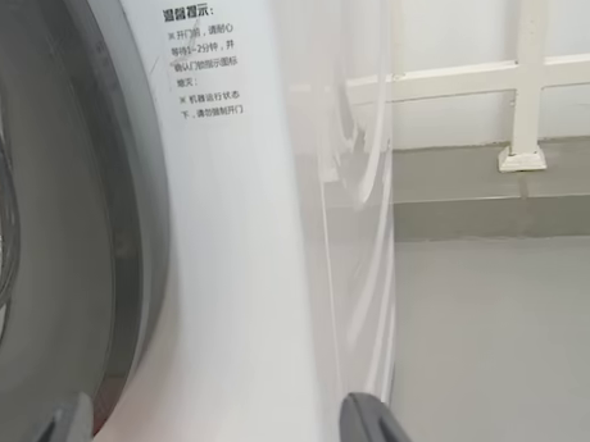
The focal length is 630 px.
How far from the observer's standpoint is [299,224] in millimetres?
317

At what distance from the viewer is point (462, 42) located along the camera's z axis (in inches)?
47.25

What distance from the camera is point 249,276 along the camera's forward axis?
329 millimetres

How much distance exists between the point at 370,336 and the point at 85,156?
350mm

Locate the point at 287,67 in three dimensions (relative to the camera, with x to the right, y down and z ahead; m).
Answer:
(-0.005, -0.065, 0.295)

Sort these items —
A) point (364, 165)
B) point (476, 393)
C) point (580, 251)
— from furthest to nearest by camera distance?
point (580, 251), point (476, 393), point (364, 165)

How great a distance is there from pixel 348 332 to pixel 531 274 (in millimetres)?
655

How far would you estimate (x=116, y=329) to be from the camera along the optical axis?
1.039 ft

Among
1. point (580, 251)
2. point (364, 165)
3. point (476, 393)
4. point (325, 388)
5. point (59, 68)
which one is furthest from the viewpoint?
point (580, 251)

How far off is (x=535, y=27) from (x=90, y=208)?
40.15 inches

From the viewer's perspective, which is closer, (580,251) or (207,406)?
(207,406)

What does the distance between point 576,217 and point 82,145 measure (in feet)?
3.22

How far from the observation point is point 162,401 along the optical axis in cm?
37.7

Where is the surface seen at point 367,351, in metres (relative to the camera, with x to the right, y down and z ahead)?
(0.062, 0.112, 0.546)

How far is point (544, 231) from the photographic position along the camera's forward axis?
1.12 metres

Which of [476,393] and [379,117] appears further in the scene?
[476,393]

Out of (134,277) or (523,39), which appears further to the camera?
(523,39)

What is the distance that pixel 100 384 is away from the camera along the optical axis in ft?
1.08

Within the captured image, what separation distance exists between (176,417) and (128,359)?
76 millimetres

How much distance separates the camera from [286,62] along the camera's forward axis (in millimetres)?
295

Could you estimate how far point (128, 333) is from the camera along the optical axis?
316 mm

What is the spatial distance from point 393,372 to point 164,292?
1.837 ft

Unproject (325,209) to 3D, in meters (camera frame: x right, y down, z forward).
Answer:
(0.015, -0.006, 0.366)
